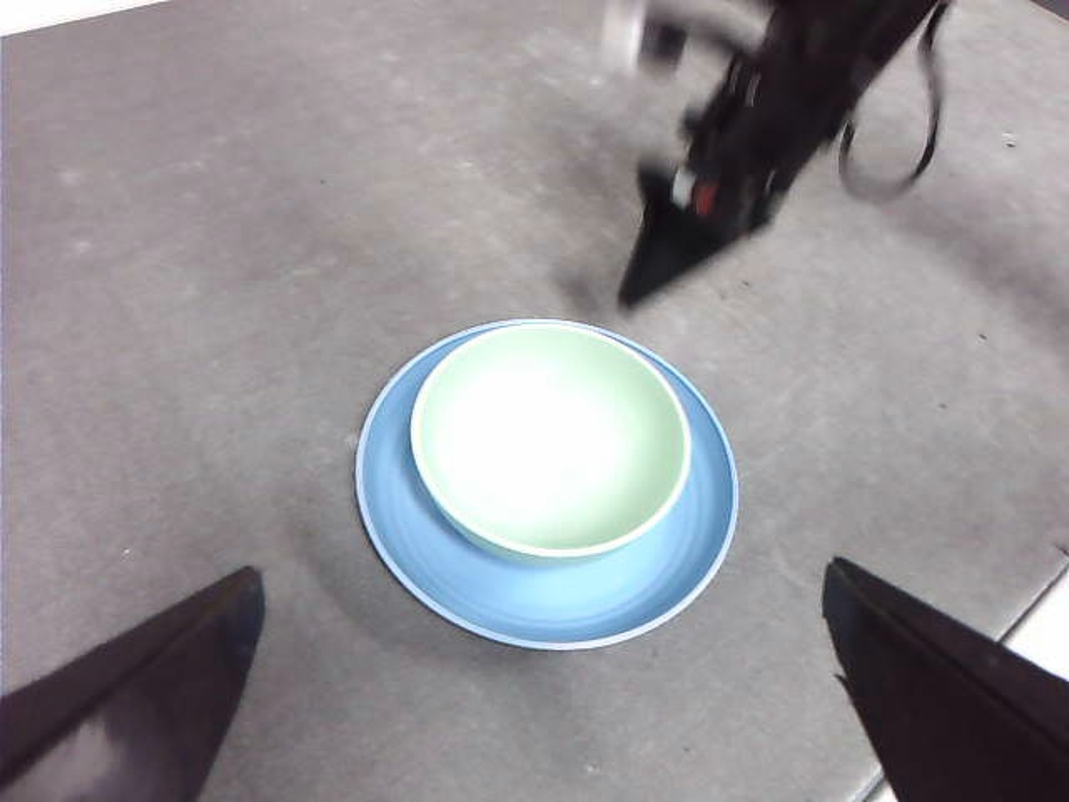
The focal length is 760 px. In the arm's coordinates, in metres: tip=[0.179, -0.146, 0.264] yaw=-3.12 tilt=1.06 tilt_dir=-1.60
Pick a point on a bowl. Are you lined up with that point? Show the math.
Bowl: at (552, 435)
Going straight down, the gripper lands: below the picture
Offset right in the picture ~ 0.020 m
Offset up in the picture ~ 0.210 m
Picture right, in the arm's axes = (cos(yaw), sin(yaw)) = (cos(-3.12), sin(-3.12)) = (-1.000, -0.022)
Picture up, in the arm's axes = (-sin(yaw), cos(yaw)) = (0.022, -1.000)
Move = offset right * picture right + offset up * picture up = 0.020 * (-1.000, -0.022) + 0.210 * (0.022, -1.000) = (-0.015, -0.210) m
Goal = tip + move = (0.179, -0.146) + (-0.015, -0.210) = (0.164, -0.356) m
Length of the move = sqrt((-0.015)**2 + (-0.210)**2) = 0.211 m
Lined up (within 0.02 m)? 0.211 >= 0.02, so no
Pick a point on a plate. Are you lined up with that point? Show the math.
Plate: at (694, 542)
Going straight down, the gripper lands: below the picture
Offset right in the picture ~ 0.094 m
Offset up in the picture ~ 0.144 m
Picture right, in the arm's axes = (cos(yaw), sin(yaw)) = (cos(-3.12), sin(-3.12)) = (-1.000, -0.022)
Picture up, in the arm's axes = (-sin(yaw), cos(yaw)) = (0.022, -1.000)
Move = offset right * picture right + offset up * picture up = 0.094 * (-1.000, -0.022) + 0.144 * (0.022, -1.000) = (-0.091, -0.146) m
Goal = tip + move = (0.179, -0.146) + (-0.091, -0.146) = (0.088, -0.292) m
Length of the move = sqrt((-0.091)**2 + (-0.146)**2) = 0.172 m
Lined up (within 0.02 m)? 0.172 >= 0.02, so no
